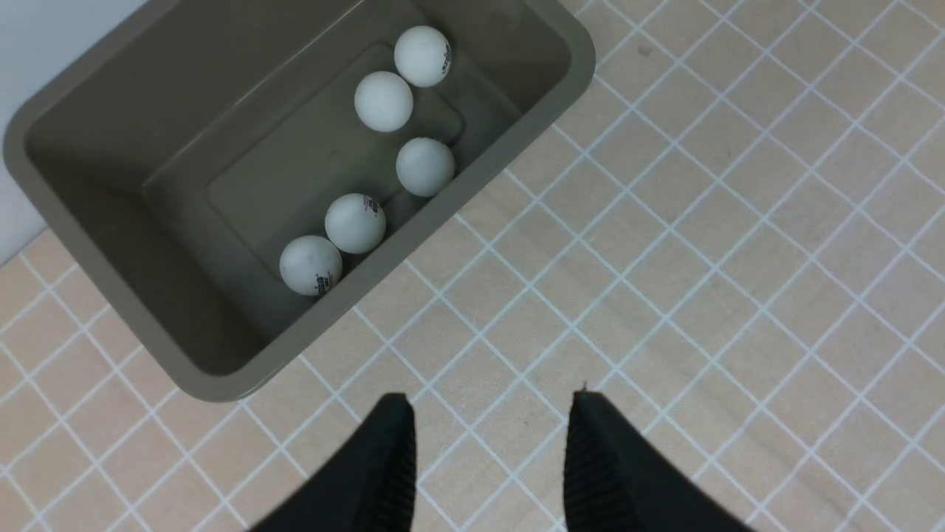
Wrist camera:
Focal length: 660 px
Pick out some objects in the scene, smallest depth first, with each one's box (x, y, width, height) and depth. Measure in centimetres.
white ping pong ball: [279, 236, 64, 60]; 43.4 cm
white ping pong ball: [325, 194, 61, 61]; 43.4 cm
white ping pong ball: [396, 137, 59, 60]; 44.2 cm
white ping pong ball: [354, 72, 59, 60]; 44.9 cm
white ping pong ball: [394, 26, 59, 62]; 45.3 cm
gray plastic bin: [4, 0, 590, 401]; 48.6 cm

